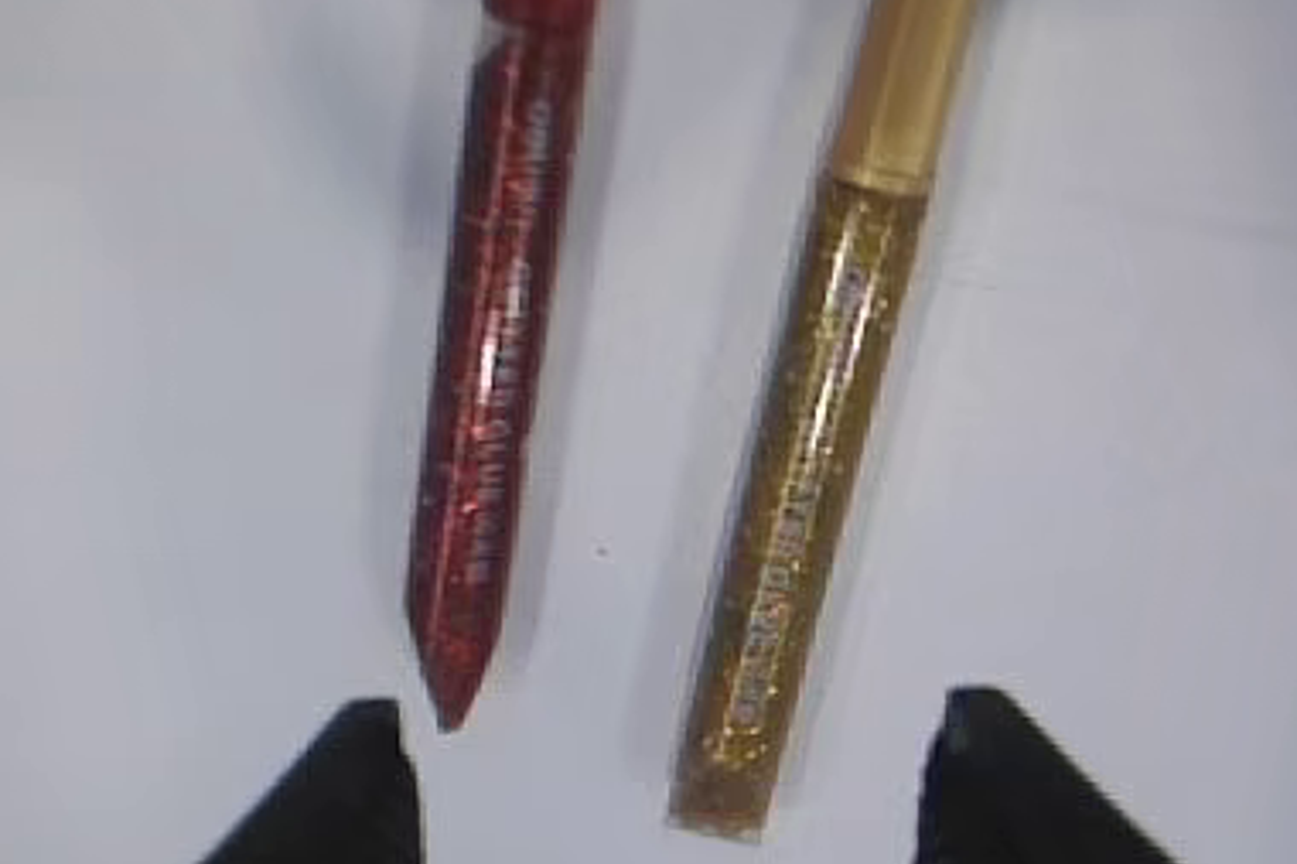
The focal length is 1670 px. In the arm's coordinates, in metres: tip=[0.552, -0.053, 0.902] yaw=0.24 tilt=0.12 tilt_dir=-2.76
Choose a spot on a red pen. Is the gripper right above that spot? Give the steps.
Red pen: at (503, 432)
Spot straight below the gripper: (745, 232)
Error right in the picture ≈ -0.029 m
Error up in the picture ≈ -0.024 m
Picture right, in the arm's axes = (cos(yaw), sin(yaw)) = (cos(0.24), sin(0.24)) = (0.971, 0.238)
Picture up, in the arm's axes = (-sin(yaw), cos(yaw)) = (-0.238, 0.971)
Move = error right · picture right + error up · picture up = -0.029 · (0.971, 0.238) + (-0.024) · (-0.238, 0.971) = (-0.022, -0.030) m
Goal = tip + move = (0.552, -0.053) + (-0.022, -0.030) = (0.530, -0.083) m
Length of the move = √((-0.022)² + (-0.030)²) = 0.037 m
Lined up (within 0.02 m)? 0.037 ≥ 0.02, so no
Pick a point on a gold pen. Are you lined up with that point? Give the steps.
Gold pen: at (831, 384)
Spot straight below the gripper: (745, 232)
Error right in the picture ≈ 0.013 m
Error up in the picture ≈ -0.014 m
Picture right, in the arm's axes = (cos(yaw), sin(yaw)) = (cos(0.24), sin(0.24)) = (0.971, 0.238)
Picture up, in the arm's axes = (-sin(yaw), cos(yaw)) = (-0.238, 0.971)
Move = error right · picture right + error up · picture up = 0.013 · (0.971, 0.238) + (-0.014) · (-0.238, 0.971) = (0.016, -0.011) m
Goal = tip + move = (0.552, -0.053) + (0.016, -0.011) = (0.568, -0.064) m
Length of the move = √(0.016² + (-0.011)²) = 0.019 m
Lined up (within 0.02 m)? 0.019 < 0.02, so yes
